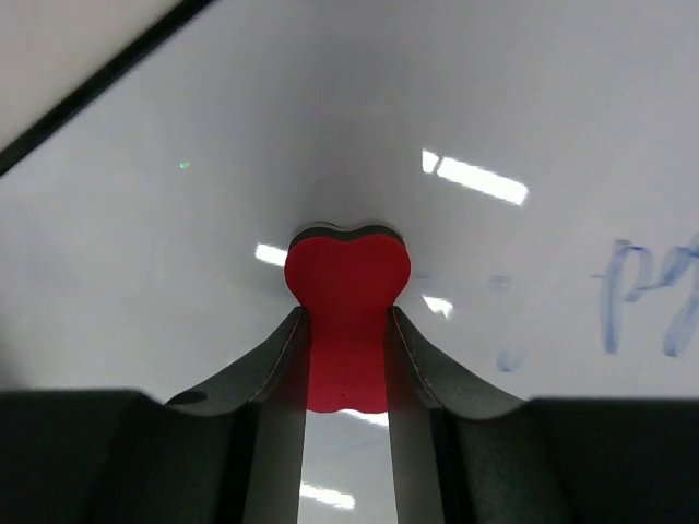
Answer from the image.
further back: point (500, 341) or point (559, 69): point (500, 341)
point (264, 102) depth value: 13.4 centimeters
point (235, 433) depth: 5.0 centimeters
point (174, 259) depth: 15.6 centimeters
